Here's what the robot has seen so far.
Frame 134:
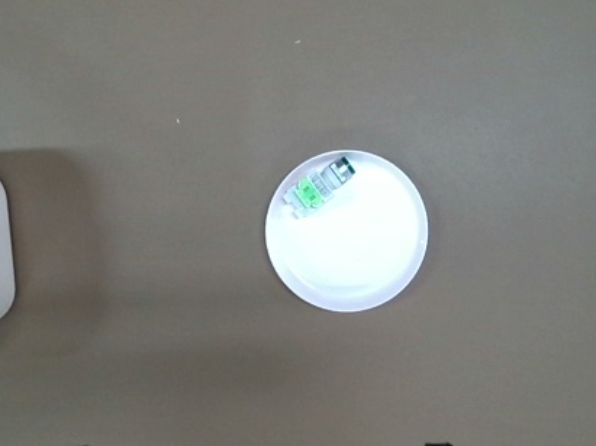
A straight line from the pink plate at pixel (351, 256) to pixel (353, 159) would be 0.112 m long.
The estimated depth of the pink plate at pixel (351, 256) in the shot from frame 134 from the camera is 0.657 m.
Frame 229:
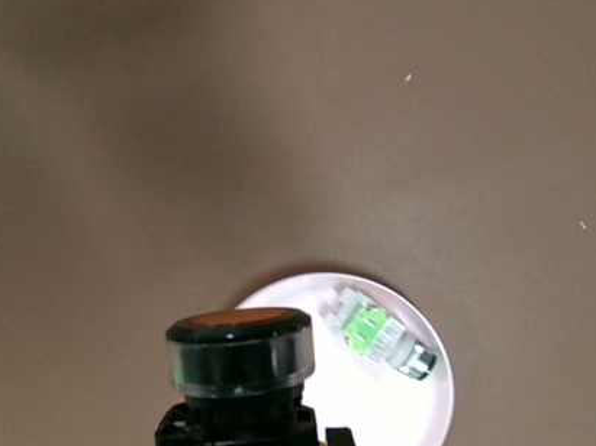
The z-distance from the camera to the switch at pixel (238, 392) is 0.126 m.
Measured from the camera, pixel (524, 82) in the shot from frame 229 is 0.407 m away.
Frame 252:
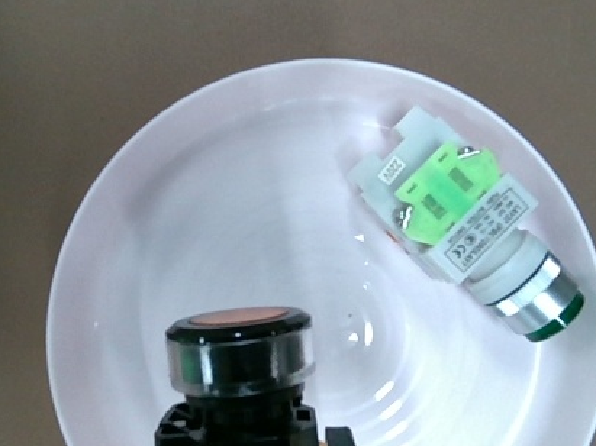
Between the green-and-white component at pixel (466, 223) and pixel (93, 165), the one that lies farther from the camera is pixel (93, 165).
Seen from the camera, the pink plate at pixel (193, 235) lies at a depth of 0.199 m.
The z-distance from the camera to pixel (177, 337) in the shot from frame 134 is 0.682 m.
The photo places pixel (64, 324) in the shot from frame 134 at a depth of 0.695 m.
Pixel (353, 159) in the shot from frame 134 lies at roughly 0.646 m from the camera.
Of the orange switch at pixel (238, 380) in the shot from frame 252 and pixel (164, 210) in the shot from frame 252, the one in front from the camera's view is the orange switch at pixel (238, 380) in the shot from frame 252.
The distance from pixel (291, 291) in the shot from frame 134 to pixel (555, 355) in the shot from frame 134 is 0.315 m.
